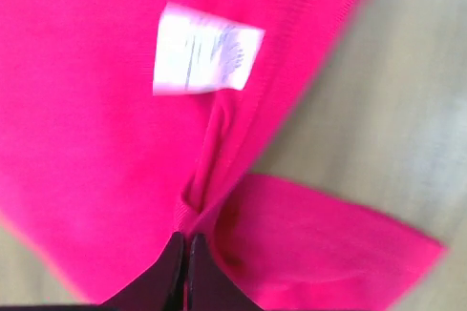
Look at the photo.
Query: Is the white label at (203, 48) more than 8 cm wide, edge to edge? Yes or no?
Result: No.
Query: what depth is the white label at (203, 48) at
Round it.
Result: 16 cm.
